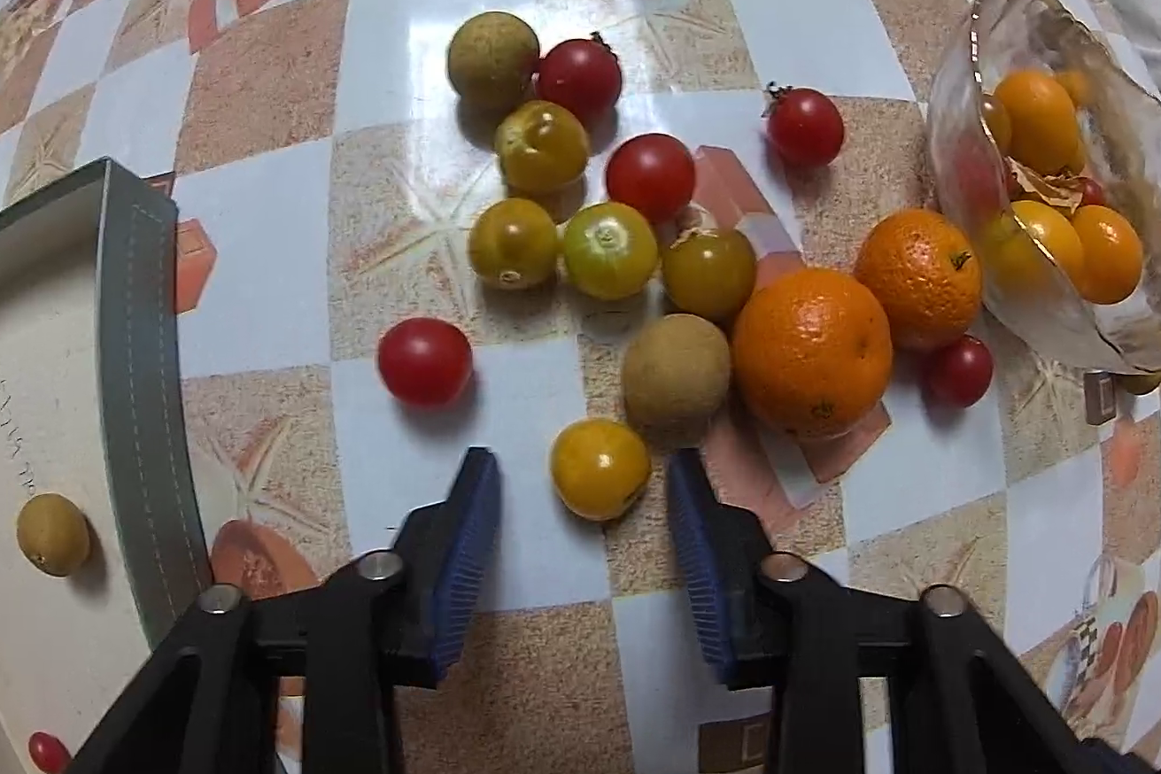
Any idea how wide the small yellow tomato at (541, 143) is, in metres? 0.022 metres
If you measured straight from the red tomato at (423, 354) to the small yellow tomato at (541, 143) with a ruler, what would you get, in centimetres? 5.6 centimetres
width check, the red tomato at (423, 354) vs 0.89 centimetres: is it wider yes
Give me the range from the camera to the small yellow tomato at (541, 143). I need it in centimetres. 12.5 centimetres
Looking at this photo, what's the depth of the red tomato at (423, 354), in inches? 4.6 inches
